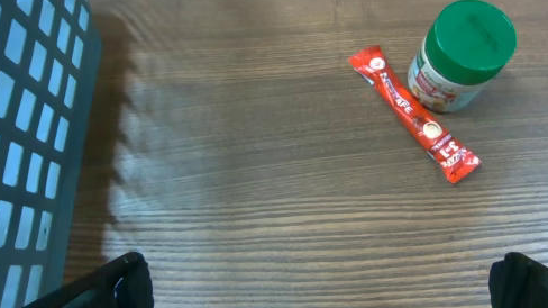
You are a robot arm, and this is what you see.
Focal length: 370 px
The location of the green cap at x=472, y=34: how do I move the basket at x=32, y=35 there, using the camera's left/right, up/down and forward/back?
31.1cm to the right, then 1.3cm up, then 4.2cm forward
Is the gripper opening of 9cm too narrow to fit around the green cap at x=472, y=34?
No
